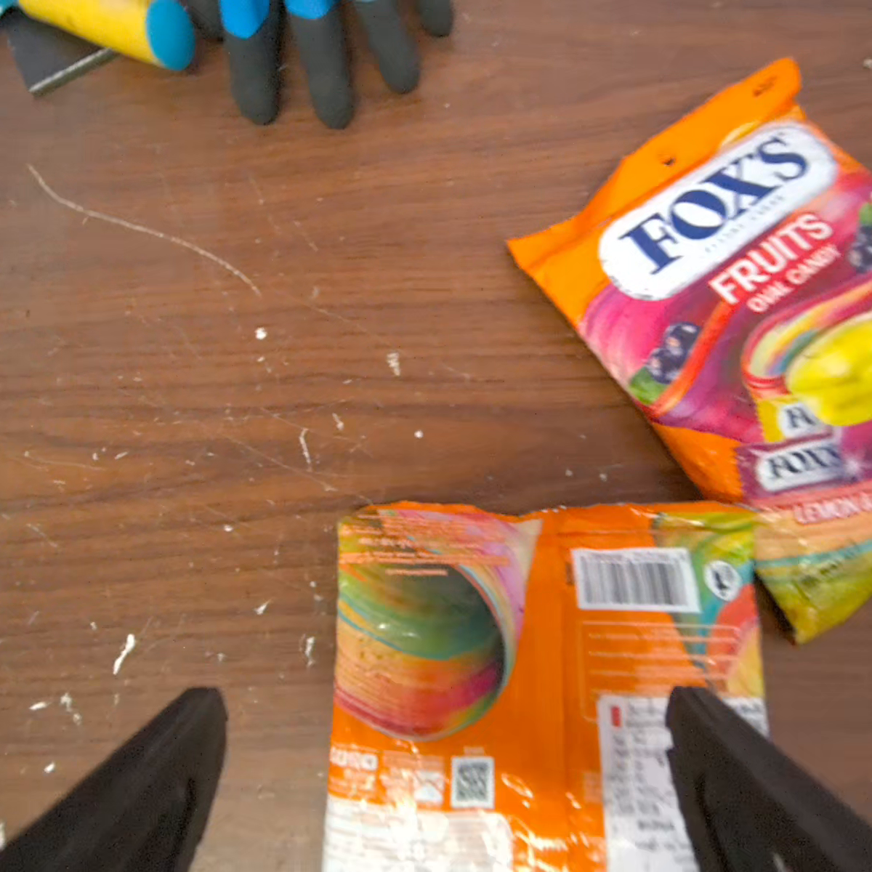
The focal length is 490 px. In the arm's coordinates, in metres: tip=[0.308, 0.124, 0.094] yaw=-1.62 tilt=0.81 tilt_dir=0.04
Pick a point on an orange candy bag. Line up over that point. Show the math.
Orange candy bag: at (841, 379)
Going straight down, the gripper lands at: (444, 686)
Gap right in the picture ≈ 0.135 m
Gap up in the picture ≈ 0.091 m
Picture right, in the arm's axes = (cos(yaw), sin(yaw)) = (cos(-1.62), sin(-1.62)) = (-0.049, -0.999)
Picture up, in the arm's axes = (-sin(yaw), cos(yaw)) = (0.999, -0.049)
Move = gap right × picture right + gap up × picture up = 0.135 × (-0.049, -0.999) + 0.091 × (0.999, -0.049) = (0.084, -0.139) m
Goal = tip + move = (0.308, 0.124) + (0.084, -0.139) = (0.392, -0.015) m
Length of the move = √(0.084² + (-0.139)²) = 0.162 m
Already lined up (within 0.02 m)? 0.162 ≥ 0.02, so no
